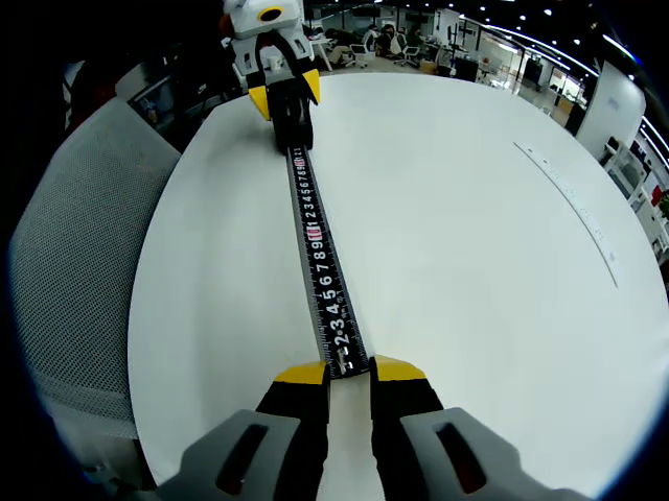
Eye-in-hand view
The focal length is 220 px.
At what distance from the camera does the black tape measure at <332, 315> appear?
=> around 12.8 cm
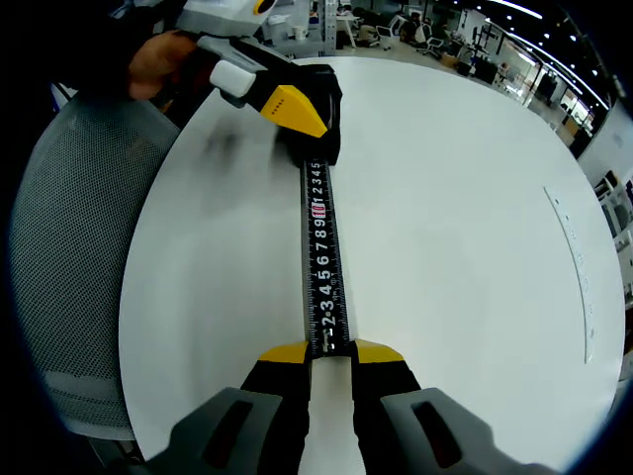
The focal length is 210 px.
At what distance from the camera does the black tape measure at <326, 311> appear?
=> around 12.2 cm
